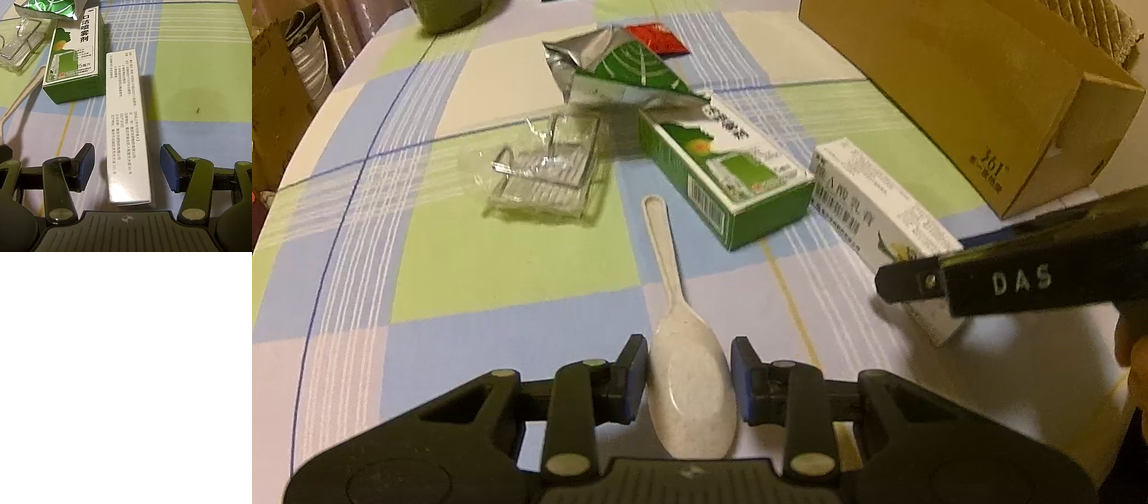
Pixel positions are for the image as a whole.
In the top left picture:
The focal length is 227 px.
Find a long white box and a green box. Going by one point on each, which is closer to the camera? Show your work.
Long white box: pixel (126, 124), depth ~ 15.3 cm
Green box: pixel (74, 58), depth ~ 21.2 cm
Compare the depths: 15.3 < 21.2
Closer to the camera: long white box
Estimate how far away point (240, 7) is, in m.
0.25
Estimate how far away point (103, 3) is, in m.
0.31
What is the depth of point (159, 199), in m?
0.16
